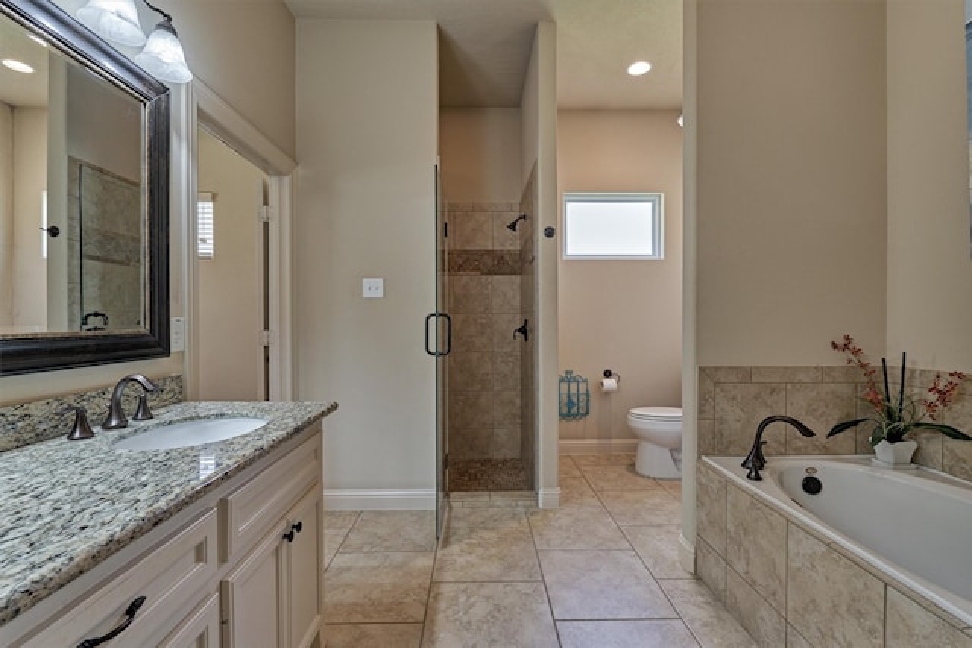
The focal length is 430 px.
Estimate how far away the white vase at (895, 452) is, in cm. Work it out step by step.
Edges: (873, 449), (917, 449)
Real span ≈ 17.0 cm
Span in the image = 917 − 873 = 44 px
Distance = focal length × real span ÷ span in the image = 430 × 17.0 ÷ 44 = 166.1 cm
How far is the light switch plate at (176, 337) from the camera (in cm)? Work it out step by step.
Edges: (177, 316), (177, 352)
Real span ≈ 12.7 cm
Span in the image = 352 − 316 = 36 px
Distance = focal length × real span ÷ span in the image = 430 × 12.7 ÷ 36 = 151.7 cm
